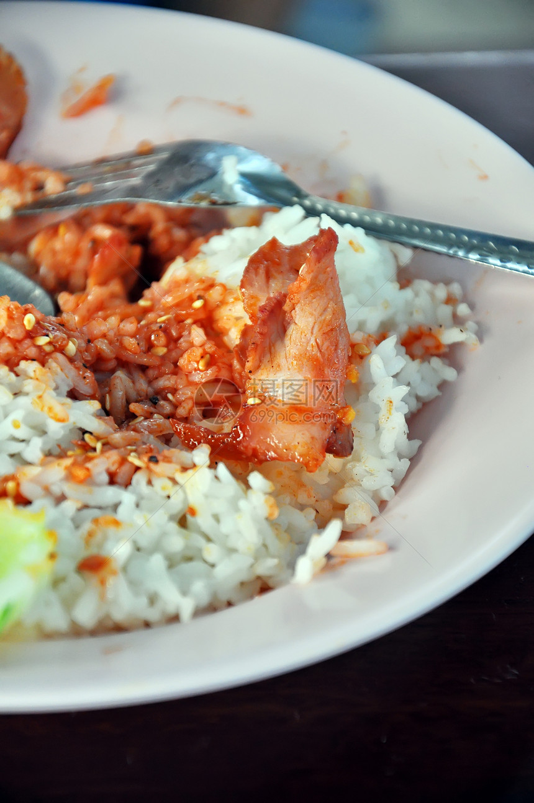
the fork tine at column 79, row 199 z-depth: 257 millimetres.
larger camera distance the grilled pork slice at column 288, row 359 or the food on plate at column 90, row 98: The food on plate.
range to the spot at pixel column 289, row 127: 270 millimetres.
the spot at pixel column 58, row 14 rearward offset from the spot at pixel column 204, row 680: 114 millimetres.
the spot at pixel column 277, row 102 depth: 273 millimetres.
